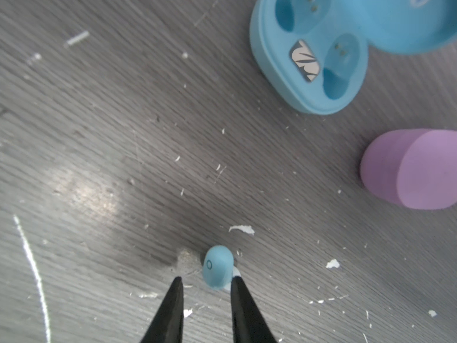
Camera distance of the closed purple case near (421, 170)?
Answer: Looks like 10.1 centimeters.
Camera-to-blue charging case near (309, 57) range?
Answer: It's roughly 8.3 centimeters from the lens.
Judging by the image, how wide do you think the pale blue earbud near (218, 267) is?
Answer: Something like 1.7 centimeters.
Could you estimate how far the pale blue earbud near (218, 267) is from the camera?
Answer: Maybe 10.1 centimeters.
Work out how far the blue charging case near (309, 57) is from the pale blue earbud near (218, 267).
Answer: About 10.0 centimeters.
